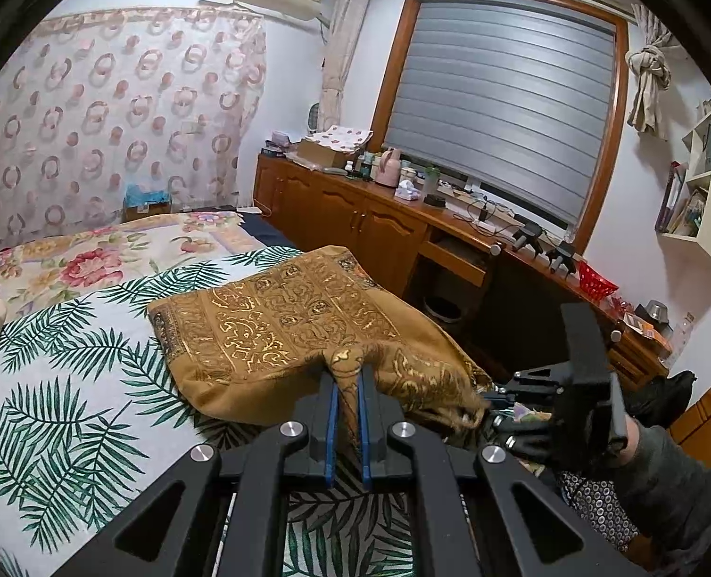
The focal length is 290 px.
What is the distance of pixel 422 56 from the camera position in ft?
4.62

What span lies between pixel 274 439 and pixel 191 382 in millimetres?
177

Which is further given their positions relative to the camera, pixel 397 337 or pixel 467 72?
pixel 467 72

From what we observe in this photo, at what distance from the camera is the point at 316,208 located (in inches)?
65.95

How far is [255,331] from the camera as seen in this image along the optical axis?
0.968ft

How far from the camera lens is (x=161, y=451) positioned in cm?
16.0

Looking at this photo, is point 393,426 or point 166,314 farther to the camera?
point 166,314

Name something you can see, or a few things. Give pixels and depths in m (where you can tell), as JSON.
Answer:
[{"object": "palm-leaf bedsheet", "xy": [73, 410]}, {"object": "gold-patterned brown cloth", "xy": [280, 315], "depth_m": 0.322}]

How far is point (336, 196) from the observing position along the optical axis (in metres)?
1.55

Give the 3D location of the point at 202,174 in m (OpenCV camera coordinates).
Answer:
(-1.037, -0.795, 1.679)

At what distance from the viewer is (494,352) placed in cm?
79.0

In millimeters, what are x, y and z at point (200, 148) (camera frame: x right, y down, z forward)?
(-1021, -949, 1581)

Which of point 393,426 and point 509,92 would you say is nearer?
point 393,426

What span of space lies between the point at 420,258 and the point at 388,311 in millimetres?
1039

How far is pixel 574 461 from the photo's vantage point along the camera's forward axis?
0.15 metres

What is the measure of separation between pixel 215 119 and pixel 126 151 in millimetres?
635

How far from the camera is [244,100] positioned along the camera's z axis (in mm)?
1606

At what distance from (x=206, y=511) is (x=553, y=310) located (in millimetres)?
783
